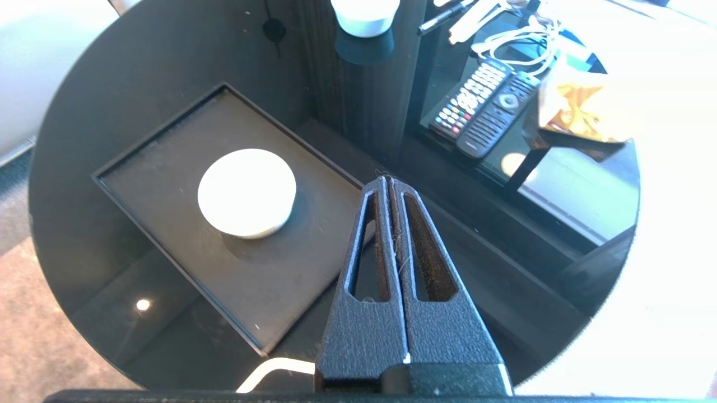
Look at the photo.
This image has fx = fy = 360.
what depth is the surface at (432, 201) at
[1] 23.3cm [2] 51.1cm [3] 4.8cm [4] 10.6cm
[2]
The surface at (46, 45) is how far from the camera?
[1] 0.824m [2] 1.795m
[1]
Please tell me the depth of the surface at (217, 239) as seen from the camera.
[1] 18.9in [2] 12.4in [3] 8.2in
[1]
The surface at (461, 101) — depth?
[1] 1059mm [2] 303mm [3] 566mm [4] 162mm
[3]
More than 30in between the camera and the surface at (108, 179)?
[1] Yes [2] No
[2]
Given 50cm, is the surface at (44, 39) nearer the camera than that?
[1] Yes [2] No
[2]
